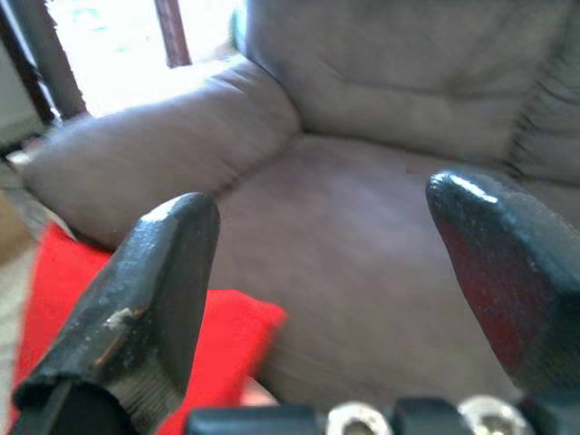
> Is the spot at (x=383, y=334) more distant from the camera than 200 mm?
Yes.
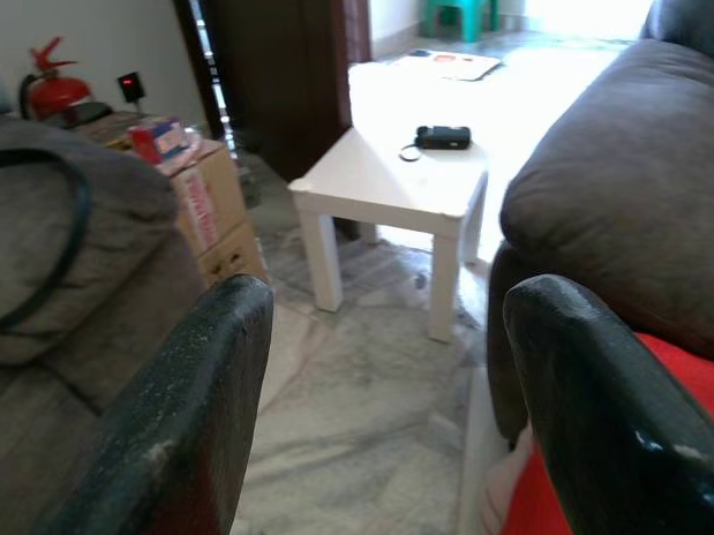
> Is the spot at (x=688, y=402) more distant from the camera than 100 mm?
No.
